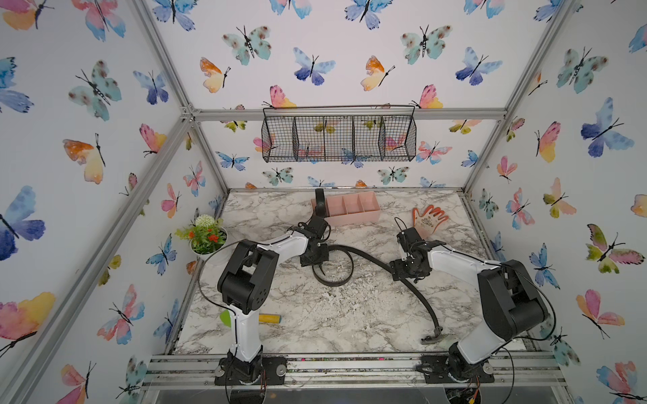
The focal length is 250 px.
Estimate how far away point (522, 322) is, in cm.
46.2
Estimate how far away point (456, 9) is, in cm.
73.6
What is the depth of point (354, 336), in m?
0.821
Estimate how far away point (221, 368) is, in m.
0.743
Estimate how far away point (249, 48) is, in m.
0.809
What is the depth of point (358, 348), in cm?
79.8
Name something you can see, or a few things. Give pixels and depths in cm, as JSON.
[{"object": "aluminium front rail", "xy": [525, 370], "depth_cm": 76.6}]
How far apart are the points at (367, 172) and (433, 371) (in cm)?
82.7
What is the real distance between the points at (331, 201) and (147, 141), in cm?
69.3
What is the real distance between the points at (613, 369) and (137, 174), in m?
1.332
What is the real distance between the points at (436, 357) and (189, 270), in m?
0.931
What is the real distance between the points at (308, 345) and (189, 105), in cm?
93.4
